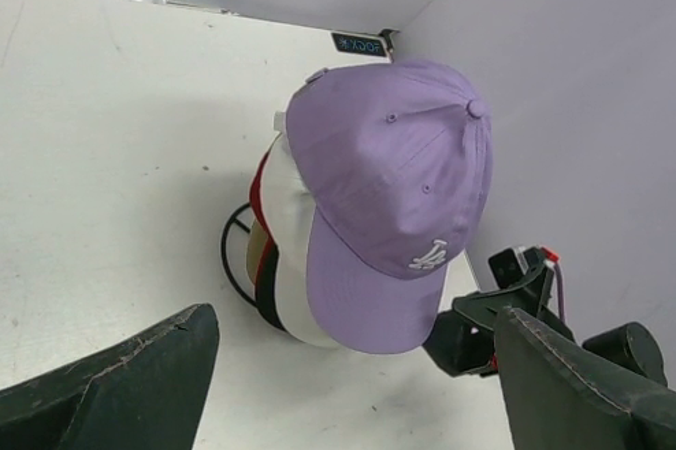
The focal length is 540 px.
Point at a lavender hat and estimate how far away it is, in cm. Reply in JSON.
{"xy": [387, 137], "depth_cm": 39.1}
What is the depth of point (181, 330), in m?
0.124
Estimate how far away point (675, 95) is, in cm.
65.4
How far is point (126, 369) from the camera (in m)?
0.097
